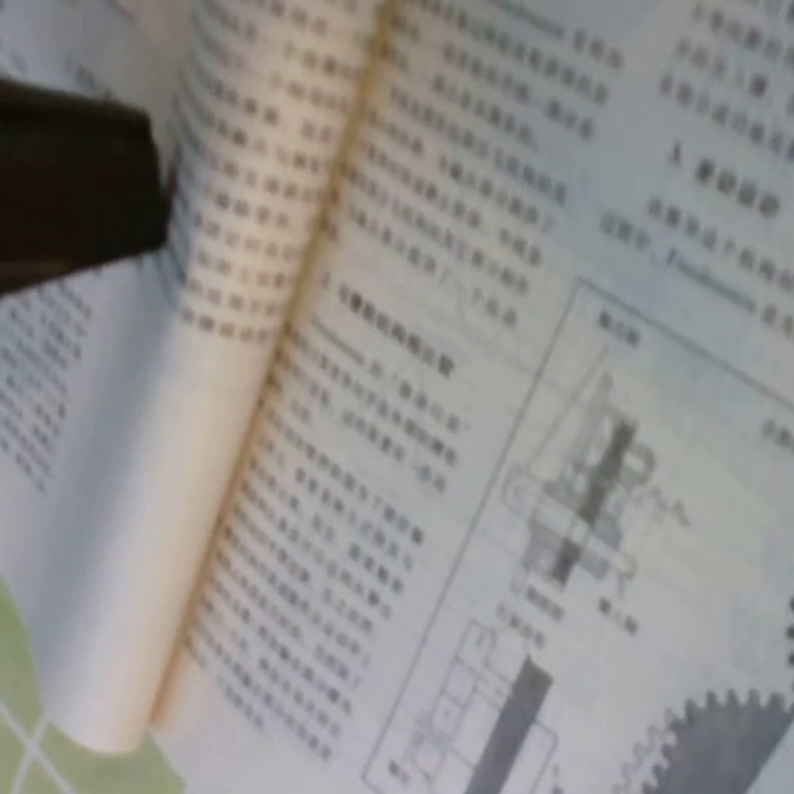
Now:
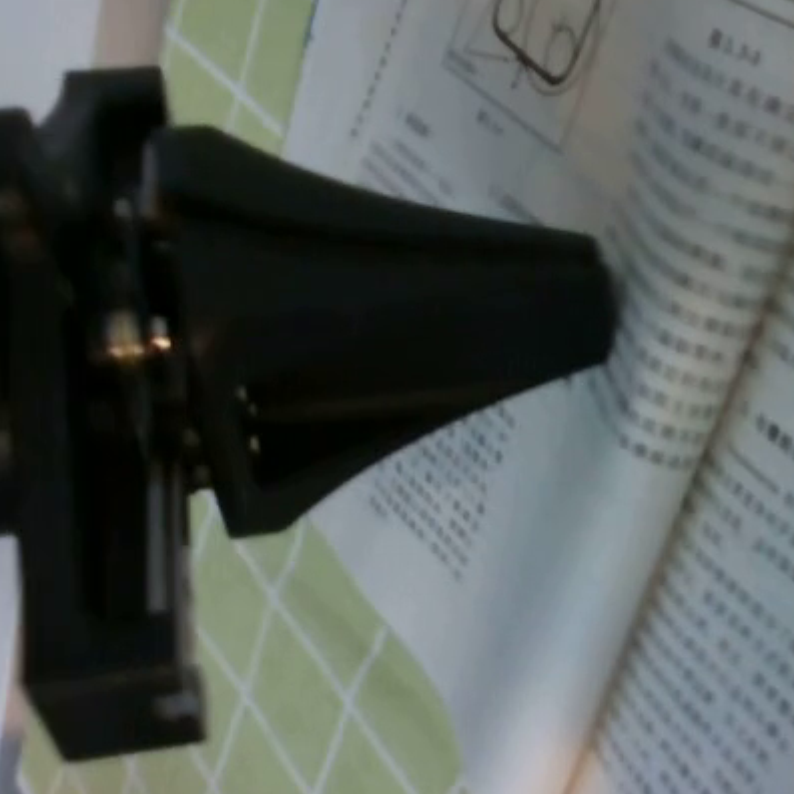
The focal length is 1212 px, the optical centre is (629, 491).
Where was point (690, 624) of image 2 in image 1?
[283, 505]
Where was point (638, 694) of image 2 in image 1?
[233, 584]
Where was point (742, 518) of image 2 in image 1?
[330, 391]
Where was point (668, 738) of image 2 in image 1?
[266, 624]
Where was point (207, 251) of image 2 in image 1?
out of view
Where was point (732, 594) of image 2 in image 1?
[324, 469]
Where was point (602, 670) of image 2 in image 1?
[191, 560]
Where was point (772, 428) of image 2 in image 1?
[355, 297]
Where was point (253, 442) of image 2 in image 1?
out of view
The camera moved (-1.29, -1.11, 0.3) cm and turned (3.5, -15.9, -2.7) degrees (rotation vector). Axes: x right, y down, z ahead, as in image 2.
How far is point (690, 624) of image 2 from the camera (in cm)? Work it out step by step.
Same point in image 1: (283, 505)
Lens distortion: small
With the camera's turn undone = (283, 505) rotated by (-3.5, 15.9, 2.7) degrees = (626, 570)
Disparity in x = 626 - 690 = -64 px
Pixels from centre = 626 - 629 = -3 px
Depth = (focal length × move right - pixels from centre × move ahead) / disparity = (1212 × (-1.29) - (-3) × 0.3) / (-64) = (-1563.48 - (-0.9)) / (-64) = -1562.58 / (-64) = 24.4 cm
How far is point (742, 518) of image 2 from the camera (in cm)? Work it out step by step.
Same point in image 1: (330, 391)
Lens distortion: small
With the camera's turn undone = (330, 391) rotated by (-3.5, 15.9, 2.7) degrees = (676, 462)
Disparity in x = 676 - 742 = -66 px
Pixels from centre = 676 - 629 = 47 px
Depth = (focal length × move right - pixels from centre × move ahead) / disparity = (1212 × (-1.29) - 47 × 0.3) / (-66) = (-1563.48 - 14.1) / (-66) = -1577.58 / (-66) = 23.9 cm
